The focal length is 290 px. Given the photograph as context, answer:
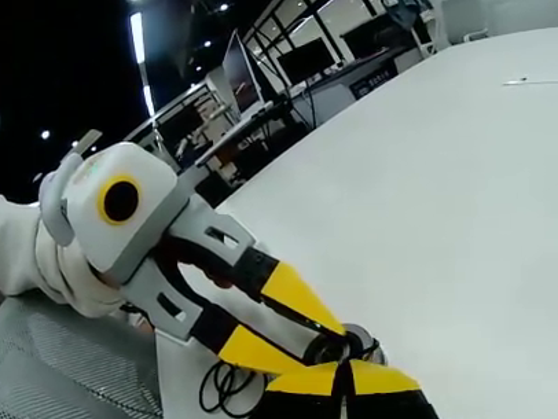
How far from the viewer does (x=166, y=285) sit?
162 millimetres

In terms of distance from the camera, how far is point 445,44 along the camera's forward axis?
6.048ft

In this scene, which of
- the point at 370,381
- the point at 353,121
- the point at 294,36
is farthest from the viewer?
the point at 294,36

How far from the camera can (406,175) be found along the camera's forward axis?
266mm

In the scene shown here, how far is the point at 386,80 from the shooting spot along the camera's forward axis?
2.04 metres

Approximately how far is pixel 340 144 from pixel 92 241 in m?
0.42

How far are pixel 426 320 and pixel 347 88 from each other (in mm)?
2141

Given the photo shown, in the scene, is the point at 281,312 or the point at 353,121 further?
the point at 353,121

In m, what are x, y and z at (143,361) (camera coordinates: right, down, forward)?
(-0.165, 0.169, 0.278)

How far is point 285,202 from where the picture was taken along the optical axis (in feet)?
1.32

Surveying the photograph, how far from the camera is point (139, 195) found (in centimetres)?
15.7

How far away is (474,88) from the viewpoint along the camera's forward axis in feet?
1.15

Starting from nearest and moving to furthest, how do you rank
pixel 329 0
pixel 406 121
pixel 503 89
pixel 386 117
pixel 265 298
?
pixel 265 298, pixel 503 89, pixel 406 121, pixel 386 117, pixel 329 0

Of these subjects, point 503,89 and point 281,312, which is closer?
point 281,312

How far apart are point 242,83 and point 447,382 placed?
90.3cm

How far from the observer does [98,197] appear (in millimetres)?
137

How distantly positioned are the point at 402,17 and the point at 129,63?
3.52 meters

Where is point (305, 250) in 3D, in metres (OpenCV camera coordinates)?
(0.024, 0.038, 0.266)

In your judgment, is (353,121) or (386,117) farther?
(353,121)

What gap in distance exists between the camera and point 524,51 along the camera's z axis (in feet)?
1.25

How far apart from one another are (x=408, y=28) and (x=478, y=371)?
8.455 feet

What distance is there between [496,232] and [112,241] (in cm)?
22.8

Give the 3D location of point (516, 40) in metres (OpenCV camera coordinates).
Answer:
(0.595, -0.476, 0.483)
